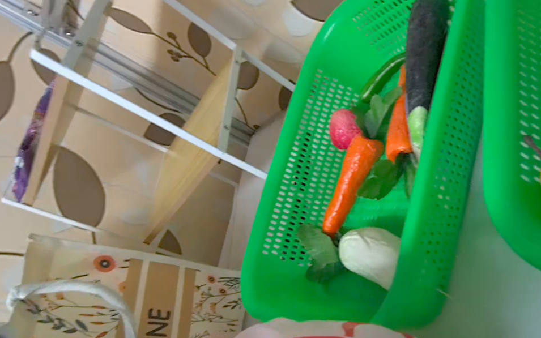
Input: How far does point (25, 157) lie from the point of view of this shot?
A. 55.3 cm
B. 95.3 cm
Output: A
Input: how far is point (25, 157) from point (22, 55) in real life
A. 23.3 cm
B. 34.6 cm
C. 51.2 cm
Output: B
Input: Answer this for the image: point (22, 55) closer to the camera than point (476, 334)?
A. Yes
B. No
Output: B
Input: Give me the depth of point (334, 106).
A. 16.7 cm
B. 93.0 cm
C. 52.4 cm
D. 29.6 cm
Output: C
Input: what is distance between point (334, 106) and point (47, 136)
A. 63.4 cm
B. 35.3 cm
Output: B
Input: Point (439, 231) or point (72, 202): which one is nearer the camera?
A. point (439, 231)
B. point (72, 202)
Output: A
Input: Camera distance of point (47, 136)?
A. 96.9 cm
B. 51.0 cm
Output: B
